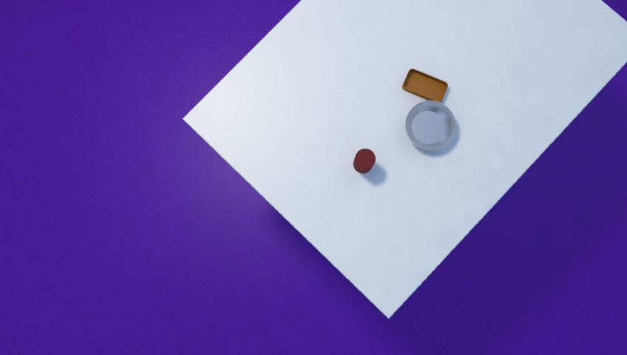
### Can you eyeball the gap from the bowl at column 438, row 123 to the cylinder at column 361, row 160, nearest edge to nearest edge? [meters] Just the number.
0.09

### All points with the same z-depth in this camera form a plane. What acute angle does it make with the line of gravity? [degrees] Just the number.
83

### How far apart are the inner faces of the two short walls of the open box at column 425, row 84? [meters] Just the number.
0.09

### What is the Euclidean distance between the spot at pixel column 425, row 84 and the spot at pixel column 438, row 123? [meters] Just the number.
0.09

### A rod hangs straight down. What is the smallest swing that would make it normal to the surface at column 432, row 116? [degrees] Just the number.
0

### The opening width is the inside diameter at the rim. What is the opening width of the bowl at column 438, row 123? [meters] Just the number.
0.10

